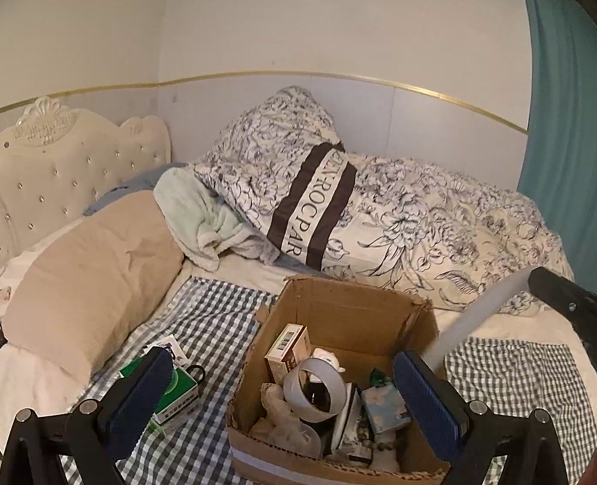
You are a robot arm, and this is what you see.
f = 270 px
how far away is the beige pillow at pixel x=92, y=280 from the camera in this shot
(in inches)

15.6

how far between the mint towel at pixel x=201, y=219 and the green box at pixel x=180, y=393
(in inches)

18.0

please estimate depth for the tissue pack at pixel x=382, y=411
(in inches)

11.8

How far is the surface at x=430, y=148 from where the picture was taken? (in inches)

44.0

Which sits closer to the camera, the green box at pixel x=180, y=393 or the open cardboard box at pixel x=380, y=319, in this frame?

green box

